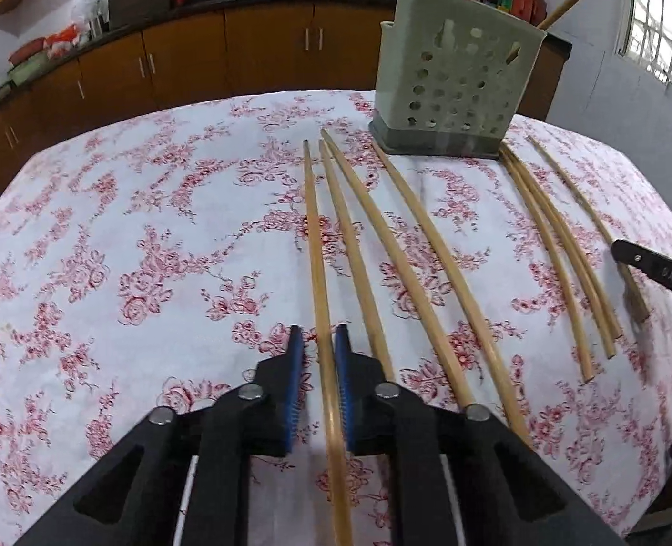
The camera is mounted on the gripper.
From the viewpoint of this photo, the flowered tablecloth @ (128, 237) is 6.2 inches away.
From the viewpoint of this photo, the pale perforated holder @ (457, 85) is 7.0 inches away.
From the viewpoint of this photo, the surface at (197, 381) is 4.5 inches away.
From the viewpoint of this photo, the surface at (553, 123) is 53.3 inches away.
From the viewpoint of this photo, the surface at (155, 108) is 41.1 inches away.
From the viewpoint of this photo, the surface at (459, 443) is 2.5 inches away.
From the lens, the surface at (311, 77) is about 44.4 inches away.
